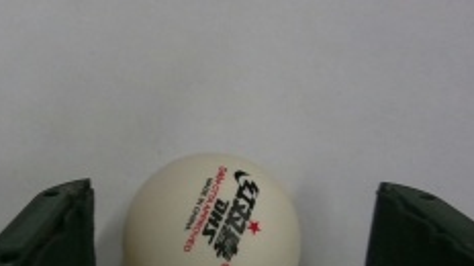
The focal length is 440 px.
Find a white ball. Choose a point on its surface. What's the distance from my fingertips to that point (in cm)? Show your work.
Where the fingertips would meet: pixel (232, 222), depth ≈ 11.2 cm
White ball: pixel (211, 234), depth ≈ 8.2 cm
Forward = object depth - fingertip depth = 8.2 - 11.2 = -3.0 cm
Right of the fingertips ≈ -0.7 cm
Down from the fingertips ≈ 0.0 cm
Straight-line distance = sqrt(forward^2 + right^2 + down^2) = sqrt((-3.0)^2 + (-0.7)^2 + 0.0^2) = 3.1 cm
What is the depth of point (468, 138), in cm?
14.0
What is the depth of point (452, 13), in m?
0.159
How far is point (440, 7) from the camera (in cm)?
15.9
